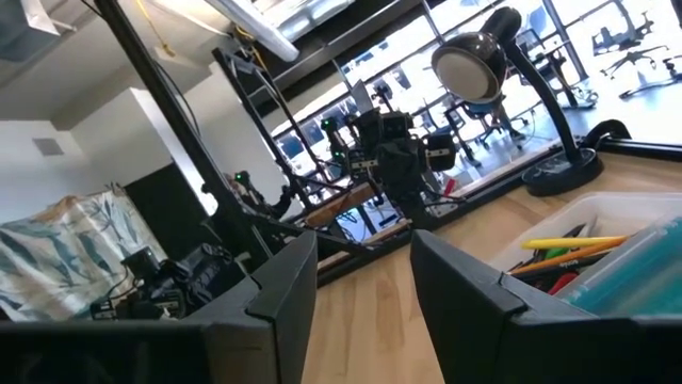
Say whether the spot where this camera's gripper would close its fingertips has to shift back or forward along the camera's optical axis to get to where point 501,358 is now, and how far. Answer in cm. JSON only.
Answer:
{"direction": "back", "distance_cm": 4.8}

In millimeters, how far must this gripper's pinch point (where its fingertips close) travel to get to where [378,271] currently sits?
601

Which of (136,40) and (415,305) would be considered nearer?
(415,305)

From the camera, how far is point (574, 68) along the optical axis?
3605 mm

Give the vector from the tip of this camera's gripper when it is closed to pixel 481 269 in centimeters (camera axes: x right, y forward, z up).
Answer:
(2.2, -3.0, 0.1)

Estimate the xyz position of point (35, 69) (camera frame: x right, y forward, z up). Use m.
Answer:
(-2.513, 2.841, 0.999)

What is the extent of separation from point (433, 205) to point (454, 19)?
4.034m

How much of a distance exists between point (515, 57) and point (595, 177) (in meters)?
0.238

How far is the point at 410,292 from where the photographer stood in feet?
1.793

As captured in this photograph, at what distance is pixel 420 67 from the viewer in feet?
13.322

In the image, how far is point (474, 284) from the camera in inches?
2.81

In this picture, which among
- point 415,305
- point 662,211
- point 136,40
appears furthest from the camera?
point 136,40

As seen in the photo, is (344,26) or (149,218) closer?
(149,218)

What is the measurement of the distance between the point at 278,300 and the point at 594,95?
4454mm

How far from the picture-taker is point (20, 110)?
3.066 metres

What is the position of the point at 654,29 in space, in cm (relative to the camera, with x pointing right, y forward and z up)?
(291.2, 318.4, 149.1)

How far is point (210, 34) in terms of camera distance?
375.2cm

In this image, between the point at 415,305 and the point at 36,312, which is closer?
the point at 415,305

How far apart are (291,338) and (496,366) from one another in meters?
0.039

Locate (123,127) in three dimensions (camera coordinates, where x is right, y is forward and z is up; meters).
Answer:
(-2.050, 3.260, 0.600)

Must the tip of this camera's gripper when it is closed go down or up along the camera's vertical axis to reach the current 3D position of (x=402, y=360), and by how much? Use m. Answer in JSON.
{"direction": "down", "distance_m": 0.184}

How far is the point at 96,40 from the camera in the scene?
2.943 metres

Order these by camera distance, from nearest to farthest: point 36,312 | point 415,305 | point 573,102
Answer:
point 415,305 < point 36,312 < point 573,102

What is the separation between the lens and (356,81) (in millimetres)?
3939

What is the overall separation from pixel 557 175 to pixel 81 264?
9.885ft

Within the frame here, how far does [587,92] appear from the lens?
11.634 ft

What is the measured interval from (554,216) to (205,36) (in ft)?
13.378
